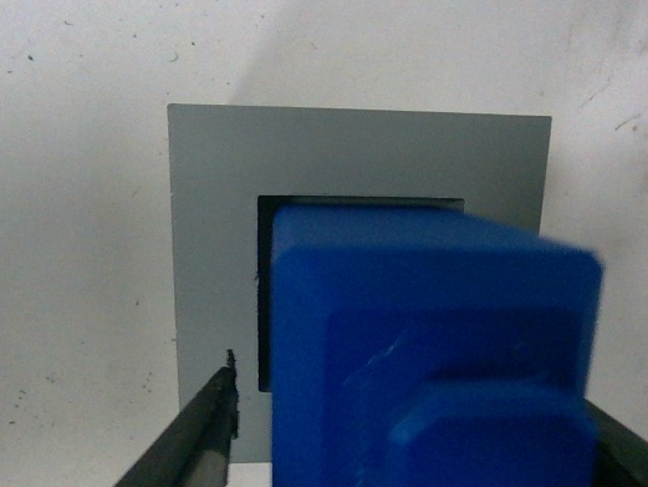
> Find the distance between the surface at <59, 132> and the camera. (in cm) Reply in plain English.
18.4 centimetres from the camera.
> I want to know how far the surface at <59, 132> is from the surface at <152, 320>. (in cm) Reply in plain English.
Roughly 8.0 centimetres.
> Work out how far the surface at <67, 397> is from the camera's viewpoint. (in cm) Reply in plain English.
I'd estimate 19.7 centimetres.
